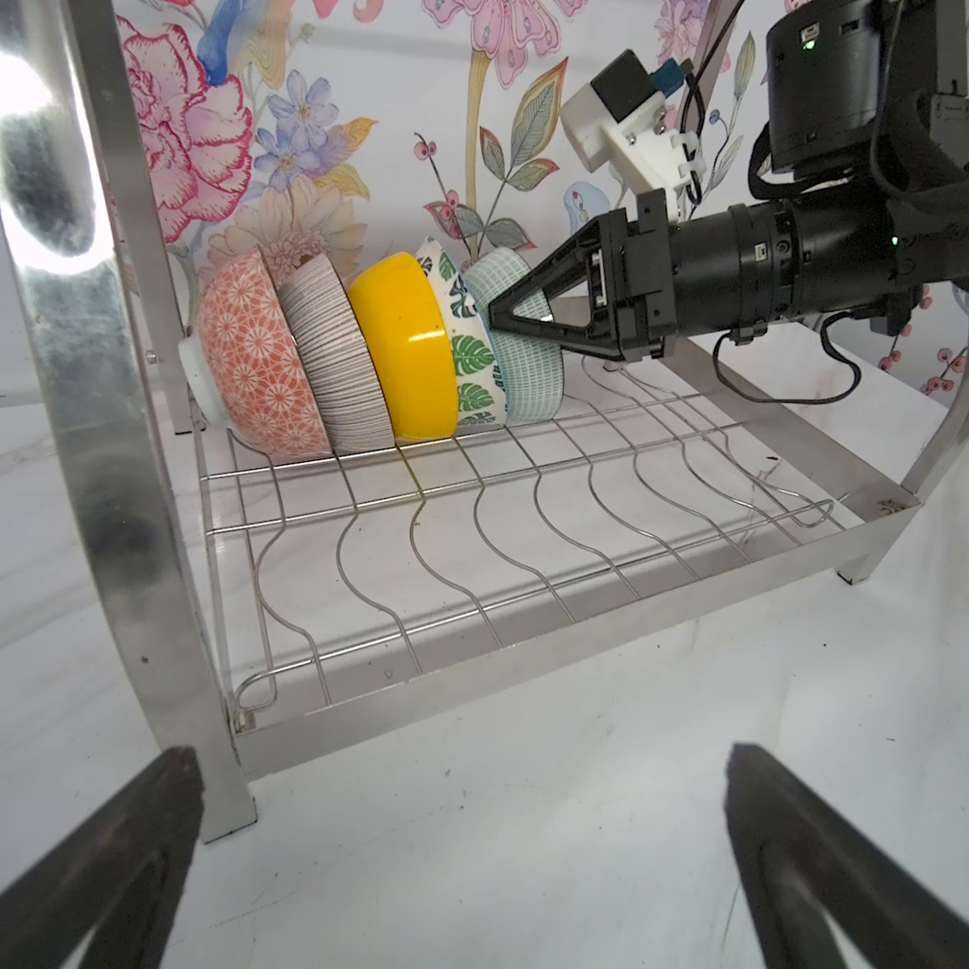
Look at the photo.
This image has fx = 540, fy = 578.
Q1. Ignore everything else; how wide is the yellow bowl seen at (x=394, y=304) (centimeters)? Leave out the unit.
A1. 4.2

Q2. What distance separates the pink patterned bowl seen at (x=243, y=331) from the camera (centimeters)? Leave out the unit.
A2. 26.0

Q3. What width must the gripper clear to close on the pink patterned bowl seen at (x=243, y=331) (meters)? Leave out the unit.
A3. 0.045

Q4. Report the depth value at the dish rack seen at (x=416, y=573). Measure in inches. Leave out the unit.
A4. 12.3

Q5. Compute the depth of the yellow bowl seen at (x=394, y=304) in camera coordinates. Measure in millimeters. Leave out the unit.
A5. 292

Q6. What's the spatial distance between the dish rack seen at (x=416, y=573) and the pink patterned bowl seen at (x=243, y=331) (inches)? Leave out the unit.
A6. 5.9

